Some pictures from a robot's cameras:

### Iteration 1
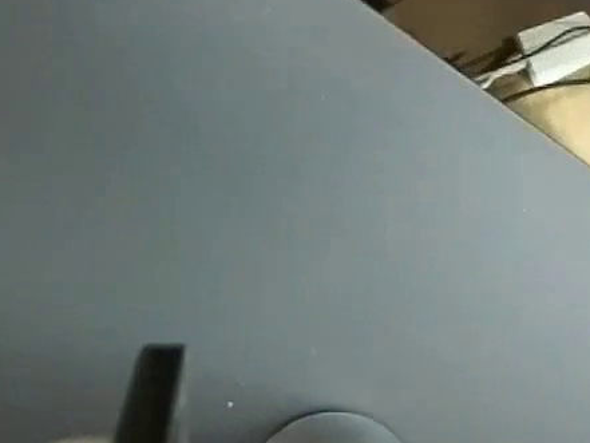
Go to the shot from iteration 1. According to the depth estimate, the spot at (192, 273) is 19.9 inches from the camera.

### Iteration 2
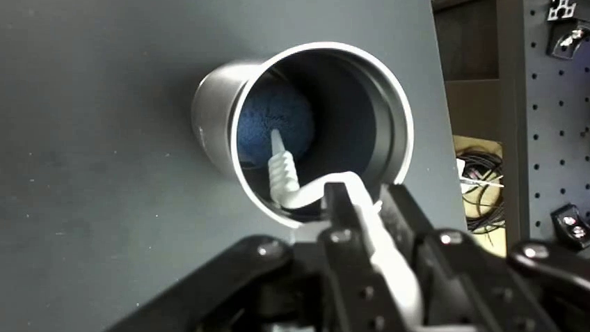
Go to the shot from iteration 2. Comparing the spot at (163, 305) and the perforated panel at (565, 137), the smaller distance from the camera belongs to the spot at (163, 305).
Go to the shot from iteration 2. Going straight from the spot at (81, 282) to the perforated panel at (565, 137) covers 18.9 inches.
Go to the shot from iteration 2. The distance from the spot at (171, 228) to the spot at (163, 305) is 14.0 inches.
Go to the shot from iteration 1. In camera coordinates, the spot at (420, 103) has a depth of 20.3 inches.
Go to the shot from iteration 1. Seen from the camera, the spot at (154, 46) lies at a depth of 19.4 inches.
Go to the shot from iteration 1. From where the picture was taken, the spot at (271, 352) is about 20.2 inches away.
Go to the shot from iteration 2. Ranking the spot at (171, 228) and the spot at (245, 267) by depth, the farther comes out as the spot at (171, 228).
